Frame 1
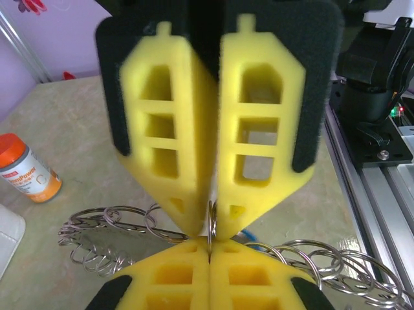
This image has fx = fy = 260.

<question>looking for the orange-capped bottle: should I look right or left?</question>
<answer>left</answer>
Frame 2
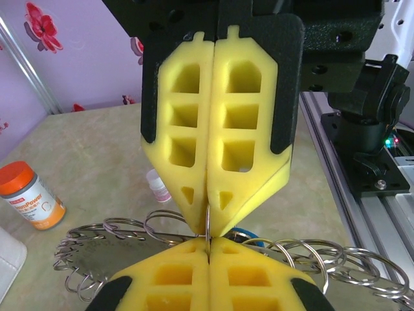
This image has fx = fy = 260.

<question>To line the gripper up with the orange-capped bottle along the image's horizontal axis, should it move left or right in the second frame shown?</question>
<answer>left</answer>
